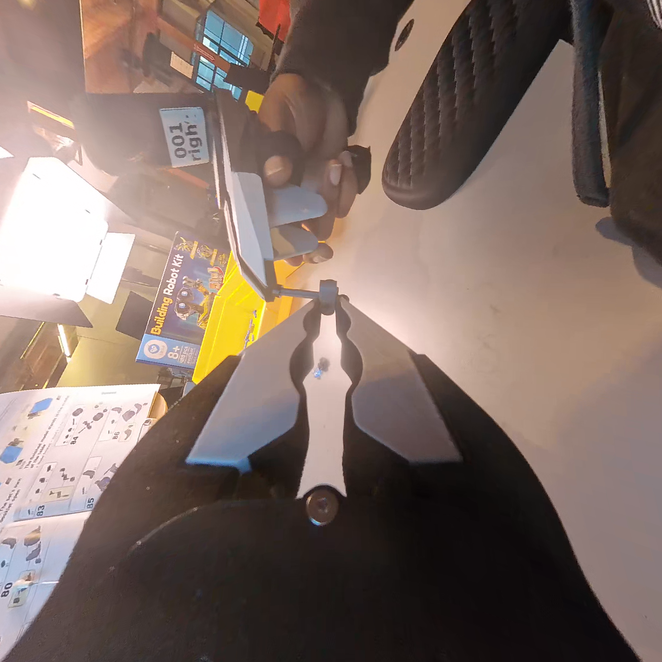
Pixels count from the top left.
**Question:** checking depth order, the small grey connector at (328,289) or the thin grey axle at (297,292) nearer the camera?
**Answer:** the small grey connector

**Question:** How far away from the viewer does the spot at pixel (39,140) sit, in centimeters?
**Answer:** 276.8 centimeters

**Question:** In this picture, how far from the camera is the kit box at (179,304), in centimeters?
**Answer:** 66.8 centimeters

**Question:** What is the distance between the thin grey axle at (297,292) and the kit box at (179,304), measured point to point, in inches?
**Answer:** 24.6 inches

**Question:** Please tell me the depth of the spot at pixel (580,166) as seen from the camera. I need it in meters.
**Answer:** 0.136 meters

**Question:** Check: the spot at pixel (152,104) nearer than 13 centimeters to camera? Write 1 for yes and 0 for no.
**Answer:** 0

